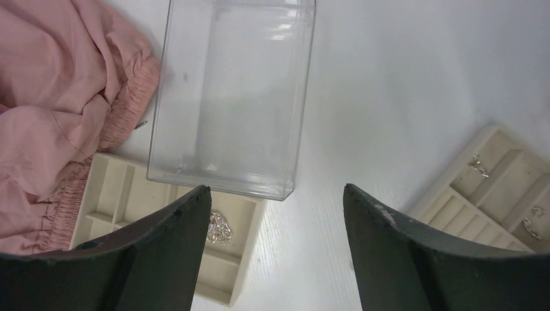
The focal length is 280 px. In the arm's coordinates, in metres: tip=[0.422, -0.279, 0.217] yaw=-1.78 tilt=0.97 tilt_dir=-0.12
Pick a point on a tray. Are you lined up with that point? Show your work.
Tray: pixel (122, 197)
Where the gripper would land, going straight down: (299, 184)
Error right in the image ≈ -0.233 m
Error up in the image ≈ -0.017 m
Image right, in the arm's axes = (cos(yaw), sin(yaw)) = (cos(-1.78), sin(-1.78)) = (-0.208, -0.978)
Image up, in the arm's axes = (-sin(yaw), cos(yaw)) = (0.978, -0.208)
Move = error right × image right + error up × image up = -0.233 × (-0.208, -0.978) + (-0.017) × (0.978, -0.208) = (0.032, 0.231) m
Target = tip + move = (0.422, -0.279) + (0.032, 0.231) = (0.454, -0.048) m
Length of the move = √(0.032² + 0.231²) = 0.233 m
Lined up (within 0.02 m)? 0.233 ≥ 0.02, so no
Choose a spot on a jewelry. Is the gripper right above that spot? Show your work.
Jewelry: pixel (220, 234)
Where the gripper would land, going straight down: (299, 184)
Error right in the image ≈ -0.100 m
Error up in the image ≈ -0.063 m
Image right, in the arm's axes = (cos(yaw), sin(yaw)) = (cos(-1.78), sin(-1.78)) = (-0.208, -0.978)
Image up, in the arm's axes = (-sin(yaw), cos(yaw)) = (0.978, -0.208)
Move = error right × image right + error up × image up = -0.100 × (-0.208, -0.978) + (-0.063) × (0.978, -0.208) = (-0.041, 0.111) m
Target = tip + move = (0.422, -0.279) + (-0.041, 0.111) = (0.381, -0.168) m
Length of the move = √((-0.041)² + 0.111²) = 0.118 m
Lined up (within 0.02 m)? 0.118 ≥ 0.02, so no
